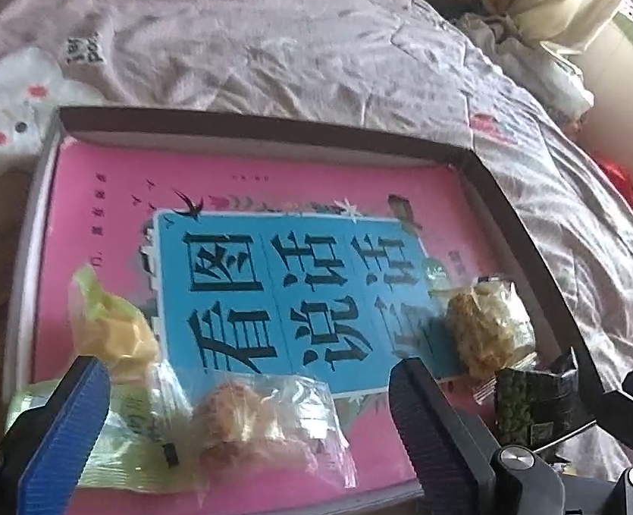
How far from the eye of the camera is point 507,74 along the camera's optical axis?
4.374ft

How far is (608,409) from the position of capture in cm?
17.9

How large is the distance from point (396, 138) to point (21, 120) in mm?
258

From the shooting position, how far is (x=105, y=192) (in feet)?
0.779

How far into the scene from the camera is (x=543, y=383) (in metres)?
0.221

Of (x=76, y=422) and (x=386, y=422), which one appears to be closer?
(x=76, y=422)

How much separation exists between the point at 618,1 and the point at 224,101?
1.578 m

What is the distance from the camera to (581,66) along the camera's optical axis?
1549 millimetres

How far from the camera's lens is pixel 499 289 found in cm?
25.7

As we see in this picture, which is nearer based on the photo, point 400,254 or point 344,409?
point 344,409

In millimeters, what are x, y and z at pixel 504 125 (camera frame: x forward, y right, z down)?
(508, 226, -152)

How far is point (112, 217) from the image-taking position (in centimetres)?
23.1

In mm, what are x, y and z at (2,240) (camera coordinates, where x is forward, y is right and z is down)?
(194, -154, -7)

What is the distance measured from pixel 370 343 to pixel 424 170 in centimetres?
16.3

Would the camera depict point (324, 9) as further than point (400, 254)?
Yes

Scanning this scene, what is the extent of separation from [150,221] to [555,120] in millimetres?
1443

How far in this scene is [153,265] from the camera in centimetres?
22.4
